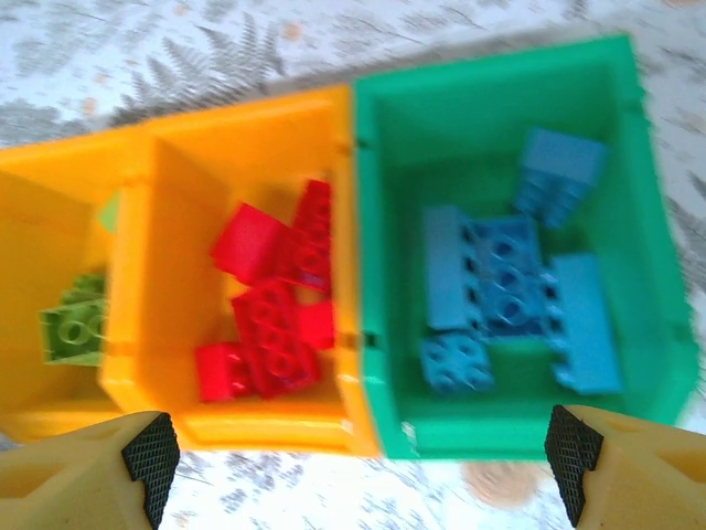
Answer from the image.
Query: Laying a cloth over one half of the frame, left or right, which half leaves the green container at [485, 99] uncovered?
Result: Left.
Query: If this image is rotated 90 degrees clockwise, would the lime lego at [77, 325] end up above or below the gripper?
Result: Above.
